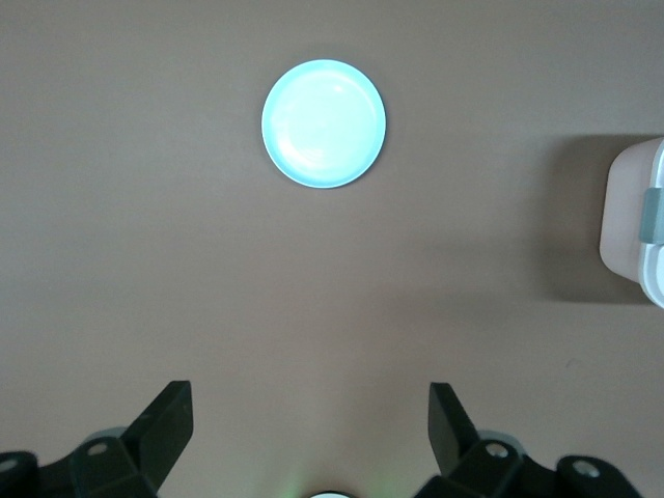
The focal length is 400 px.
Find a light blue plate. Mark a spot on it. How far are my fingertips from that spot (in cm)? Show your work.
Where the fingertips would meet: pixel (310, 405), depth ≈ 16.4 cm
Light blue plate: pixel (324, 111), depth ≈ 60.8 cm
Ahead = object depth − fingertip depth = 60.8 − 16.4 = 44.4 cm
Right of the fingertips ≈ -0.7 cm
Down from the fingertips ≈ -27.7 cm
Total distance = √(ahead² + right² + down²) = √(44.4² + (-0.7)² + (-27.7)²) = 52.3 cm
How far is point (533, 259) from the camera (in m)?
0.632
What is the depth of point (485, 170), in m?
0.615
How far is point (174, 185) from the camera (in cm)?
64.6
